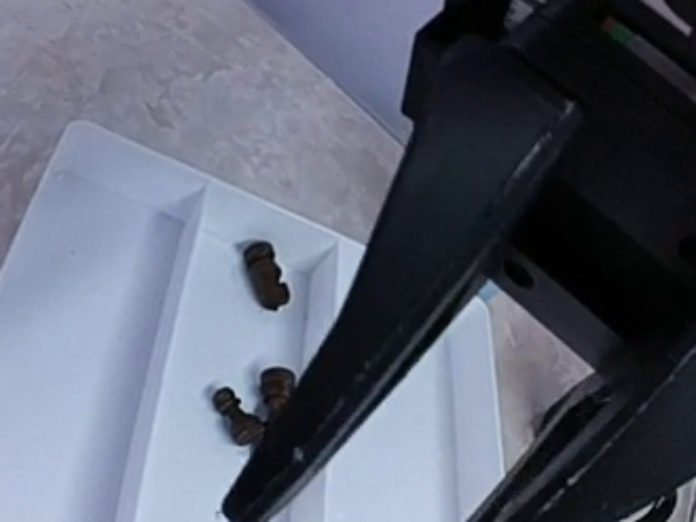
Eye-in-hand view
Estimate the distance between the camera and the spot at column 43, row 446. 28.7 centimetres
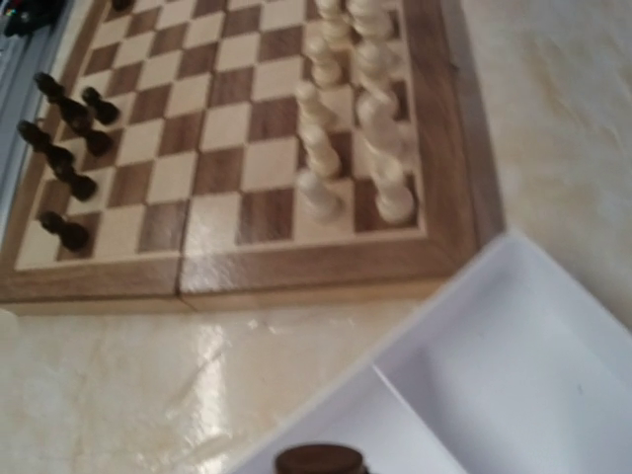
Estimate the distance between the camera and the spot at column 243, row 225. 25.0 centimetres
